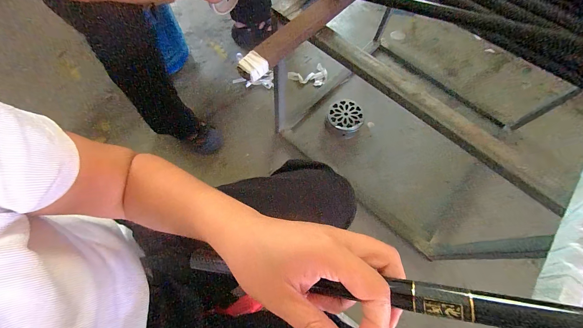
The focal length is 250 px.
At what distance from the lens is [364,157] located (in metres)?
0.925

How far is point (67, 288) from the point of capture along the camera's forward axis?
0.216 m

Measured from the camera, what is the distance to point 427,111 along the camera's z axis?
0.416m

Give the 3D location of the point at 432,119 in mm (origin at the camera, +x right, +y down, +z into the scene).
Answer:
(238, -75, 416)

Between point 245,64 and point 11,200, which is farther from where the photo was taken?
point 245,64

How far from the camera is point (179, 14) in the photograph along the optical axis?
1094 mm

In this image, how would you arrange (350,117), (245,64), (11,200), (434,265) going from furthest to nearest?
(350,117), (434,265), (245,64), (11,200)

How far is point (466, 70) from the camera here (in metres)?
1.049

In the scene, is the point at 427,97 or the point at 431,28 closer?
the point at 427,97

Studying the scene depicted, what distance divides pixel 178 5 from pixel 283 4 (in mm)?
808

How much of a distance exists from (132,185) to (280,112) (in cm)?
60.2

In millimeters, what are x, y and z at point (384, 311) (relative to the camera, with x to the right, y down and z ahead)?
(56, 89, 147)

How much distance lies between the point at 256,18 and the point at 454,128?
888 mm

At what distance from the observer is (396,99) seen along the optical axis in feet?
1.420

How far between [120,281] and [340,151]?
0.771 m

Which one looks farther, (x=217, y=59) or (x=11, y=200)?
(x=217, y=59)

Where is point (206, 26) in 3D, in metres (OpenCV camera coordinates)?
(-0.389, -0.632, 1.129)

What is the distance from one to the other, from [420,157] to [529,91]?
0.574m

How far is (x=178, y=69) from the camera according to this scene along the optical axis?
1023mm

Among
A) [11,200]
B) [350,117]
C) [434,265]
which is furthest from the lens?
[350,117]

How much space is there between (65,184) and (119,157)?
0.067 meters

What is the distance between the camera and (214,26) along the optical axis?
1.126m

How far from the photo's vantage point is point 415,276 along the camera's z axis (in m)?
0.745
